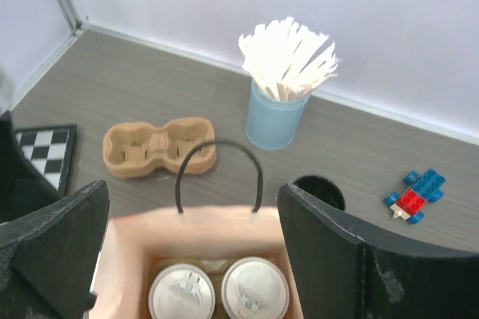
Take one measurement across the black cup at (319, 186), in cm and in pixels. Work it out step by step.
Physical size ≈ 7.4 cm
Edges: (302, 177), (345, 201)
Size in pixels = sqrt((345 - 302)^2 + (201 - 177)^2) = 49 px
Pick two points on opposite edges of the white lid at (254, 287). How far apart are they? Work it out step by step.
Physical size ≈ 8.6 cm
Edges: (221, 287), (288, 287)
Size in pixels = 288 - 221 = 67 px
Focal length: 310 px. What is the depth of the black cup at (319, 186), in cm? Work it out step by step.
Distance from the camera = focal length * physical size / size in pixels = 310 * 7.4 / 49 = 46.8 cm
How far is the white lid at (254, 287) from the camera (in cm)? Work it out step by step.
Distance from the camera = focal length * physical size / size in pixels = 310 * 8.6 / 67 = 39.8 cm
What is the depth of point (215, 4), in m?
0.664
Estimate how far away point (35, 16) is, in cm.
78.9
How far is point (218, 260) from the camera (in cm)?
50.5
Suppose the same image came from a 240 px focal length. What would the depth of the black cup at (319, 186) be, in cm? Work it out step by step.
Distance from the camera = focal length * physical size / size in pixels = 240 * 7.4 / 49 = 36.2 cm
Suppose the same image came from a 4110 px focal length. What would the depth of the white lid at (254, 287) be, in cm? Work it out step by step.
Distance from the camera = focal length * physical size / size in pixels = 4110 * 8.6 / 67 = 527.6 cm
